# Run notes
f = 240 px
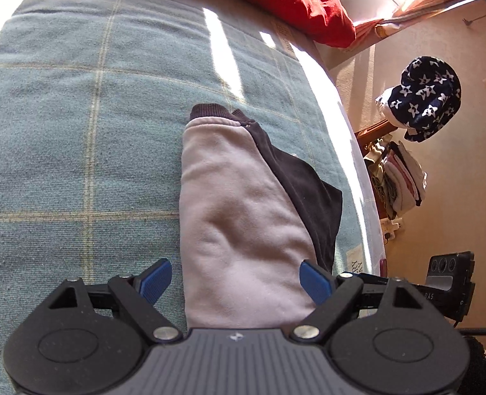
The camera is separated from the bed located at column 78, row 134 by 0.157 m.
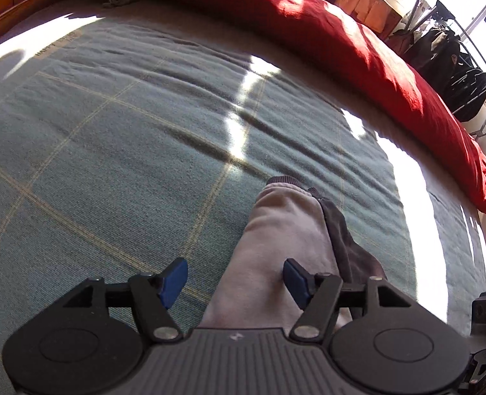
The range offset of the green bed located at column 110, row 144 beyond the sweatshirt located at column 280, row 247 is 0.036 m.
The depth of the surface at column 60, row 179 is 0.173 m.
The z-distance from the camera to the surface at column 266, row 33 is 0.487 m.
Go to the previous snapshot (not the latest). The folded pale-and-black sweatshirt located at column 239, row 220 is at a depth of 0.190 m.
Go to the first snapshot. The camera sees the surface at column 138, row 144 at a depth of 0.188 m.
